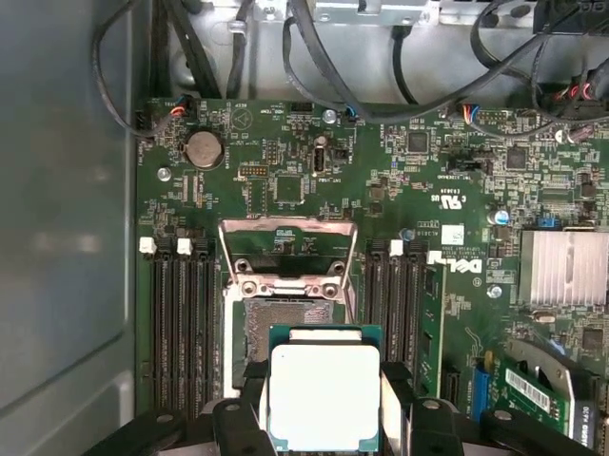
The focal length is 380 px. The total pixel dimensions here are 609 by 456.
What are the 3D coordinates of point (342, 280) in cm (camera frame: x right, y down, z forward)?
(2.1, 2.7, 21.4)

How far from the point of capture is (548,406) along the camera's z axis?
16.3 centimetres

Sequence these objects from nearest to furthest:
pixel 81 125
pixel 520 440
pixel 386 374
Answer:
pixel 520 440
pixel 386 374
pixel 81 125

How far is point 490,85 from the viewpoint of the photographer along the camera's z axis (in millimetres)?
230

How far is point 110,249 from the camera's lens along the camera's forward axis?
0.197 metres

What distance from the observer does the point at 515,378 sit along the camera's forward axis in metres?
0.189

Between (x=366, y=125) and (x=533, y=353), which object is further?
(x=366, y=125)

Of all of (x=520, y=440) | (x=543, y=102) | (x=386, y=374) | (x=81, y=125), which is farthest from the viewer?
(x=543, y=102)

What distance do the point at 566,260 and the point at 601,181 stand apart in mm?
54

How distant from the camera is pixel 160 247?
208 millimetres

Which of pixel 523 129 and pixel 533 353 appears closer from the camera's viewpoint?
pixel 533 353

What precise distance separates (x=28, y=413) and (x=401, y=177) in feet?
0.675

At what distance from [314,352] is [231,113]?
0.145 metres

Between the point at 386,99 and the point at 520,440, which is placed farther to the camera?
the point at 386,99

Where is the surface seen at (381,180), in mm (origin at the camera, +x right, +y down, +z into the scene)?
(45, -30, 220)

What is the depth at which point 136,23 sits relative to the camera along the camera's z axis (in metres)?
0.214

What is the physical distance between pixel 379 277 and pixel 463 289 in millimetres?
52

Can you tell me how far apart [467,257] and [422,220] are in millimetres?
35

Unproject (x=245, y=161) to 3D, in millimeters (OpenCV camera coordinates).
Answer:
(-35, -41, 220)

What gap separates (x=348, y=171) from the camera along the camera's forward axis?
22.0 cm

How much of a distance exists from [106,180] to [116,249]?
38mm

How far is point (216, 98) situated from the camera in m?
0.229

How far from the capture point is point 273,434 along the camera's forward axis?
0.473 feet
